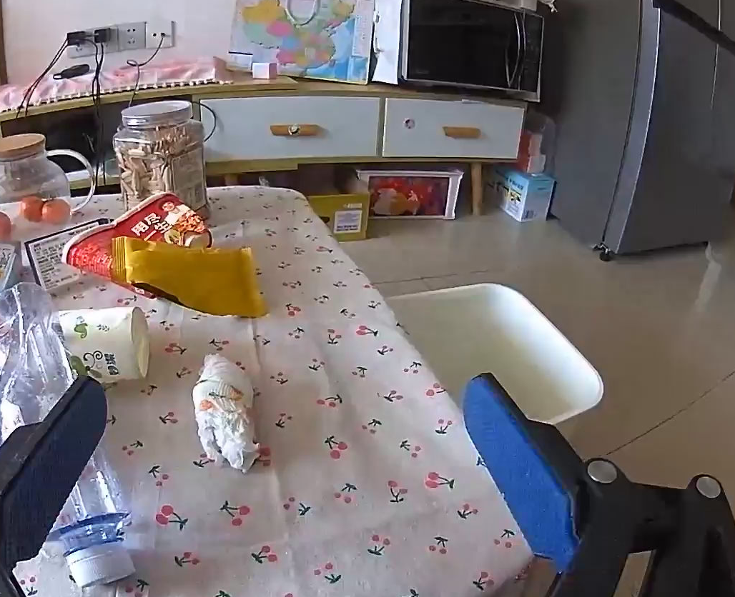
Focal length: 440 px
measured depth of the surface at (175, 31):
41 inches
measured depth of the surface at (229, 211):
21 inches
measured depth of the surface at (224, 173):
42 inches
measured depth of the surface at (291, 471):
10 inches
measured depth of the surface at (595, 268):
47 inches
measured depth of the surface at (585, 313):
39 inches
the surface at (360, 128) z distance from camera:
44 inches
